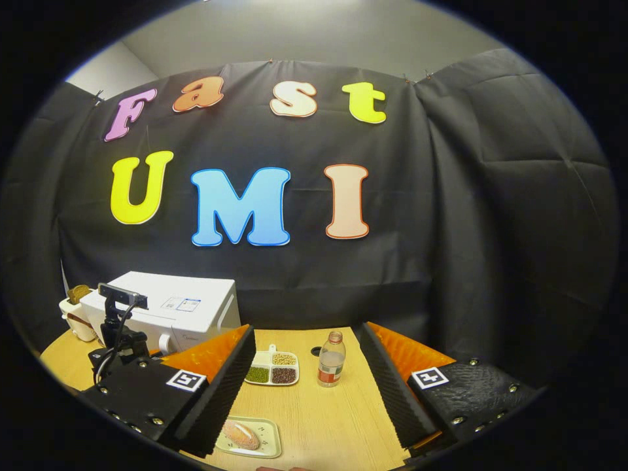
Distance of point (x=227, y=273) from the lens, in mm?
652 mm
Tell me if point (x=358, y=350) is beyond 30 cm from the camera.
yep
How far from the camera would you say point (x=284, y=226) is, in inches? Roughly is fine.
26 in
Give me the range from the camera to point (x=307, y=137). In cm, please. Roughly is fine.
66 cm
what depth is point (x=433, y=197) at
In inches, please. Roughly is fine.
29 in
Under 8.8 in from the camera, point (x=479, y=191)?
nope
